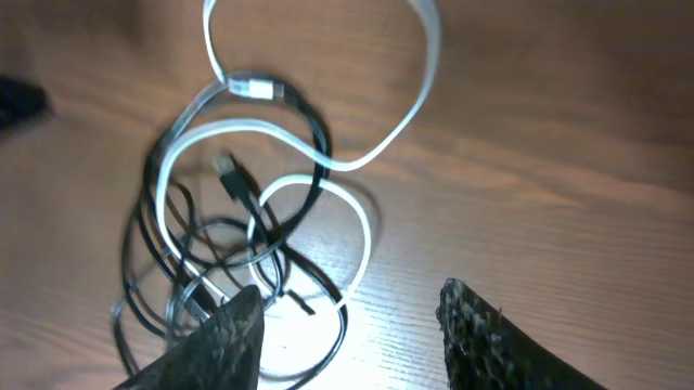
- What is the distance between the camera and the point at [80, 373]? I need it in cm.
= 27.6
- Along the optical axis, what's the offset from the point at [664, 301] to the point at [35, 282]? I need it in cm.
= 5.6
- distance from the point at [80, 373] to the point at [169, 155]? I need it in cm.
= 19.1
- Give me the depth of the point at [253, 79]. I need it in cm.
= 24.1
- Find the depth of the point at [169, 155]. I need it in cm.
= 25.2
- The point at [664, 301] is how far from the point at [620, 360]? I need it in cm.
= 4.6
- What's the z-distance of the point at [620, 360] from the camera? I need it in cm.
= 22.5
